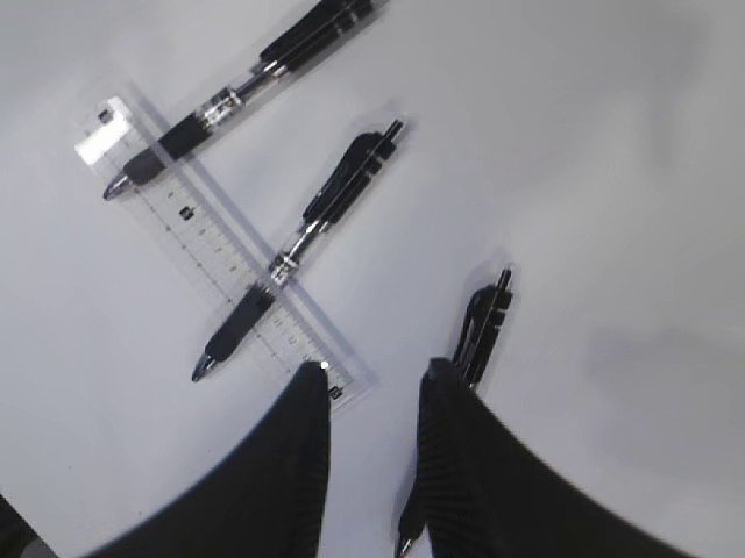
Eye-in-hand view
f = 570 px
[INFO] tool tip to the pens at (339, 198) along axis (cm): 13
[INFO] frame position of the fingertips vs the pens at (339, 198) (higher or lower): lower
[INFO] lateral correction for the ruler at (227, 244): left
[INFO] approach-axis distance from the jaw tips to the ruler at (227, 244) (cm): 13
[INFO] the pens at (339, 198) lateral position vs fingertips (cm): left 1
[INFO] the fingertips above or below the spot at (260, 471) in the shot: above
